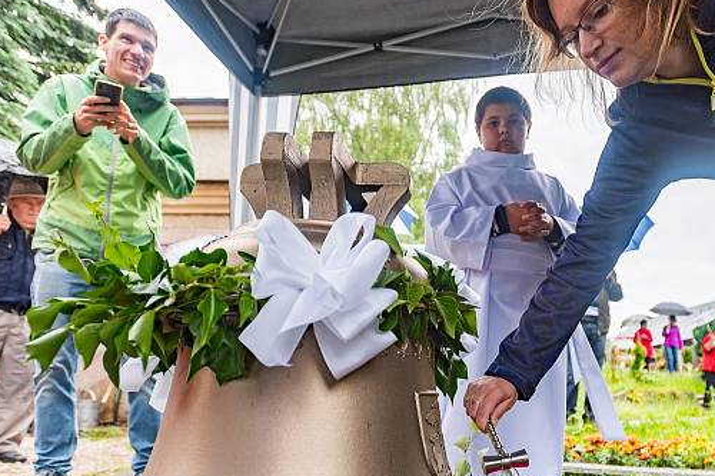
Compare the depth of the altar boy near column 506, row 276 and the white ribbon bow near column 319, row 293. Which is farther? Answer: the altar boy
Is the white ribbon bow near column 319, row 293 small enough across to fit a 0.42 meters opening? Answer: yep
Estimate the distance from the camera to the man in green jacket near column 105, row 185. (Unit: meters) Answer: approximately 2.70 meters
